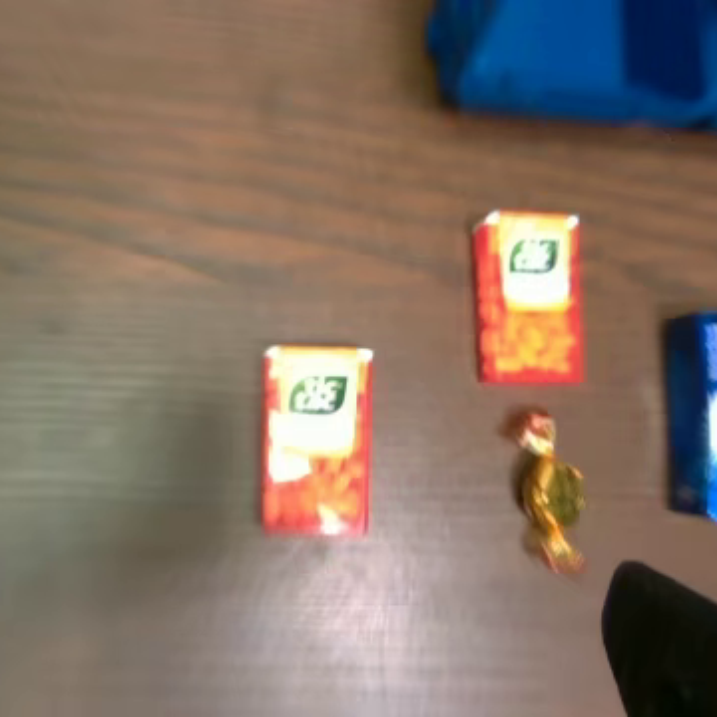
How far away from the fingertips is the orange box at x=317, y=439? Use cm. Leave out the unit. 12.5
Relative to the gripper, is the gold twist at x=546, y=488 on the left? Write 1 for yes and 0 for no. 0
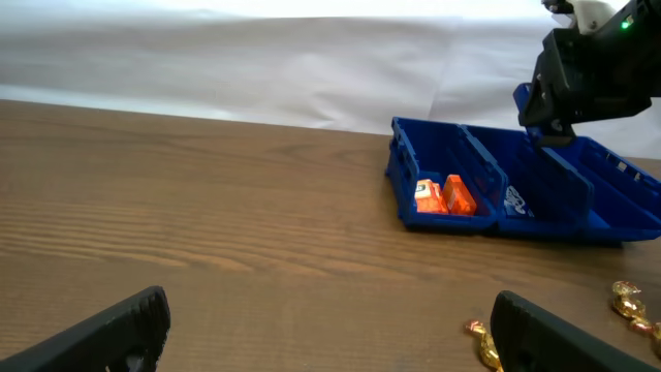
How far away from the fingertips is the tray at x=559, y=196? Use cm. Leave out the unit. 41.4
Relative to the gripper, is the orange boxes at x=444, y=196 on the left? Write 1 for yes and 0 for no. 0
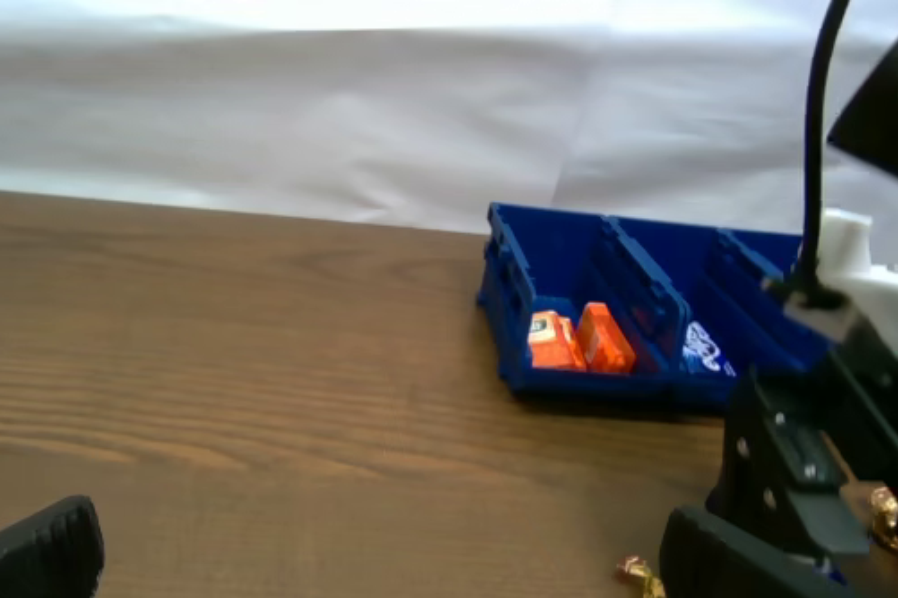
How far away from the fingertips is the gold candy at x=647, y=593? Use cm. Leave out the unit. 23.9
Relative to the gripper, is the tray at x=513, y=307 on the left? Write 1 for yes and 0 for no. 0
